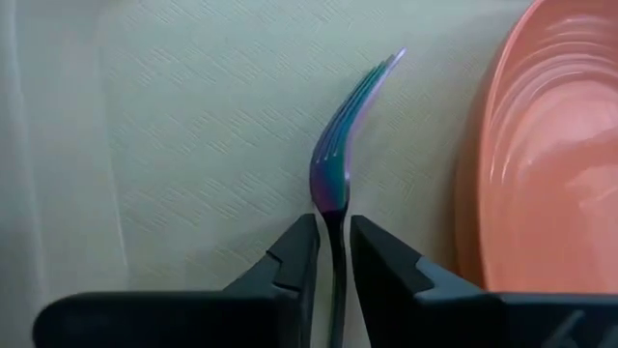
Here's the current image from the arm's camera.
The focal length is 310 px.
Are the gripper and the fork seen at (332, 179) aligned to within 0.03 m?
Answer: yes
